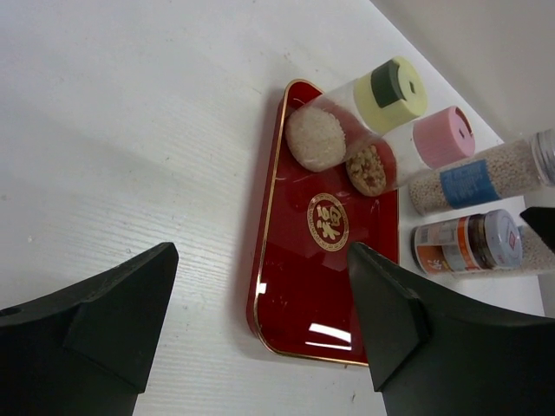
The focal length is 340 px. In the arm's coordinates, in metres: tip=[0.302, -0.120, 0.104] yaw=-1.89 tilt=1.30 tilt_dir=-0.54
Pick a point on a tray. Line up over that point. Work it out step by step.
Tray: at (301, 315)
Going straight down, the gripper lands at: (172, 277)
Offset right in the picture ≈ 0.111 m
Offset up in the picture ≈ -0.021 m
Picture right, in the arm's axes = (cos(yaw), sin(yaw)) = (cos(-1.89), sin(-1.89)) = (-0.314, -0.949)
Picture up, in the arm's axes = (-sin(yaw), cos(yaw)) = (0.949, -0.314)
Move = offset right × picture right + offset up × picture up = 0.111 × (-0.314, -0.949) + (-0.021) × (0.949, -0.314) = (-0.055, -0.099) m
Goal = tip + move = (0.302, -0.120) + (-0.055, -0.099) = (0.247, -0.219) m
Length of the move = √((-0.055)² + (-0.099)²) = 0.113 m
Lined up before moving (within 0.02 m)? 0.113 ≥ 0.02, so no
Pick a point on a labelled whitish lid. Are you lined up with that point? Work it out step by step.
Labelled whitish lid: at (504, 240)
Going straight down, the gripper lands at: (172, 277)
Offset right in the picture ≈ 0.305 m
Offset up in the picture ≈ 0.053 m
Picture right, in the arm's axes = (cos(yaw), sin(yaw)) = (cos(-1.89), sin(-1.89)) = (-0.314, -0.949)
Picture up, in the arm's axes = (-sin(yaw), cos(yaw)) = (0.949, -0.314)
Move = offset right × picture right + offset up × picture up = 0.305 × (-0.314, -0.949) + 0.053 × (0.949, -0.314) = (-0.045, -0.306) m
Goal = tip + move = (0.302, -0.120) + (-0.045, -0.306) = (0.257, -0.426) m
Length of the move = √((-0.045)² + (-0.306)²) = 0.309 m
Lined up (within 0.02 m)? 0.309 ≥ 0.02, so no
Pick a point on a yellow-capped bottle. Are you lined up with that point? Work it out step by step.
Yellow-capped bottle: at (334, 126)
Going straight down, the gripper lands at: (172, 277)
Offset right in the picture ≈ 0.100 m
Offset up in the picture ≈ 0.125 m
Picture right, in the arm's axes = (cos(yaw), sin(yaw)) = (cos(-1.89), sin(-1.89)) = (-0.314, -0.949)
Picture up, in the arm's axes = (-sin(yaw), cos(yaw)) = (0.949, -0.314)
Move = offset right × picture right + offset up × picture up = 0.100 × (-0.314, -0.949) + 0.125 × (0.949, -0.314) = (0.087, -0.134) m
Goal = tip + move = (0.302, -0.120) + (0.087, -0.134) = (0.389, -0.254) m
Length of the move = √(0.087² + (-0.134)²) = 0.160 m
Lined up (within 0.02 m)? 0.160 ≥ 0.02, so no
